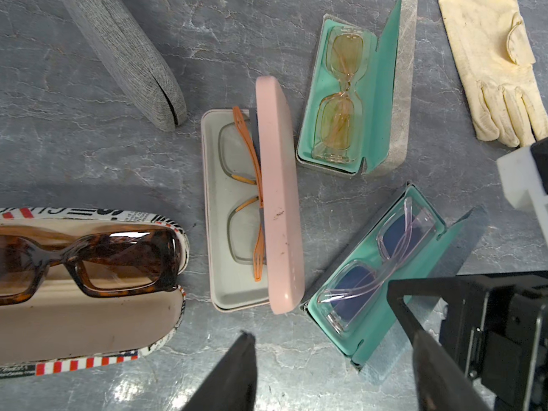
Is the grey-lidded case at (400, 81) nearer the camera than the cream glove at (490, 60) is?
Yes.
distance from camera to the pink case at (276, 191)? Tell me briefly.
Somewhere near 7.9 inches.
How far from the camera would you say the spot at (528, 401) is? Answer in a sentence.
I'd say 4.4 inches.
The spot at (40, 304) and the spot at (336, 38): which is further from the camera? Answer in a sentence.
My answer is the spot at (336, 38).
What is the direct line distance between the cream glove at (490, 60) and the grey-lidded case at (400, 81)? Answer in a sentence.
The distance is about 9.0 inches.
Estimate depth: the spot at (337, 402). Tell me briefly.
Approximately 10.4 inches.
